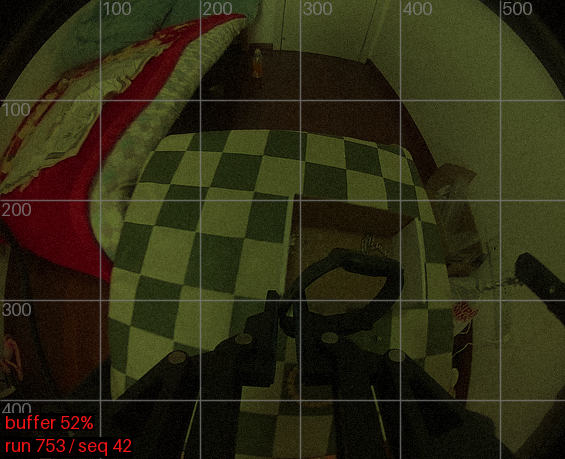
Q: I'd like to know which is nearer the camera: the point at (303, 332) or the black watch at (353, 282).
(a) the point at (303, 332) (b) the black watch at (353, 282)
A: (a)
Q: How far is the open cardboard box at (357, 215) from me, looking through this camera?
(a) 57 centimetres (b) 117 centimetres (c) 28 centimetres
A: (c)
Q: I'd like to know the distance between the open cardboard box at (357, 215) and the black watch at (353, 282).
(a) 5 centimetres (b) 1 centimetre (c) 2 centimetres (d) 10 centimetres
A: (d)
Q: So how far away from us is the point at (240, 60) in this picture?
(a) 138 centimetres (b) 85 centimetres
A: (a)
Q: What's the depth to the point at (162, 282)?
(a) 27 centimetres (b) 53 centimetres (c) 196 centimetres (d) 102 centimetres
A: (a)
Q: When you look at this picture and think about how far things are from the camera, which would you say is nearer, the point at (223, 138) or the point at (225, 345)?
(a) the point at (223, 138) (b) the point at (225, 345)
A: (b)
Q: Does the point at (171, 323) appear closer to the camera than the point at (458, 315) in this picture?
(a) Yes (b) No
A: (a)
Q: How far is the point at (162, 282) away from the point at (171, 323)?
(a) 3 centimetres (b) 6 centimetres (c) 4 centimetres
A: (b)
